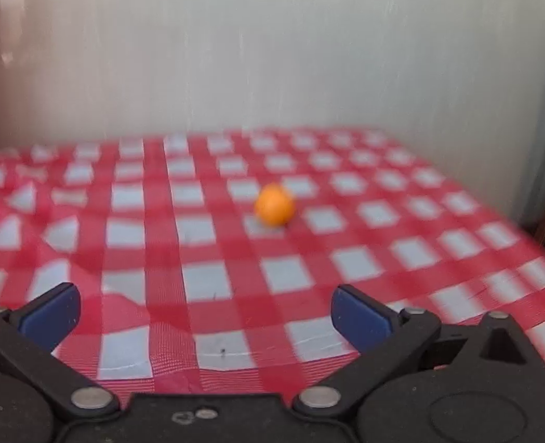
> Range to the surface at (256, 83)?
approx. 0.499 metres
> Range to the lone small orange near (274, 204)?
approx. 0.311 metres
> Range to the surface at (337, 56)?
approx. 0.515 metres
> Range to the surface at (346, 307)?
approx. 0.125 metres
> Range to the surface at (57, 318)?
approx. 0.102 metres
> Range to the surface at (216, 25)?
approx. 0.443 metres
